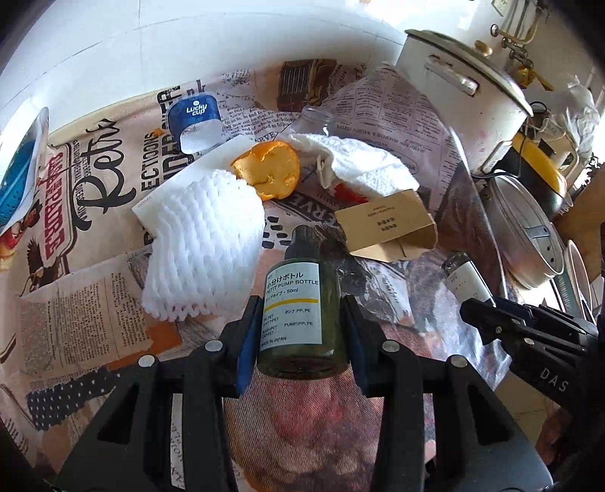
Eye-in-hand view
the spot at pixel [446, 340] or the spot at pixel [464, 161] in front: the spot at pixel [446, 340]
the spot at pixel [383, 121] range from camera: 27 cm
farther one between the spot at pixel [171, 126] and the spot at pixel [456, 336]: the spot at pixel [171, 126]
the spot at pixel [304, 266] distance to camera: 11 cm
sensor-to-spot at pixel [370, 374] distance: 6 cm
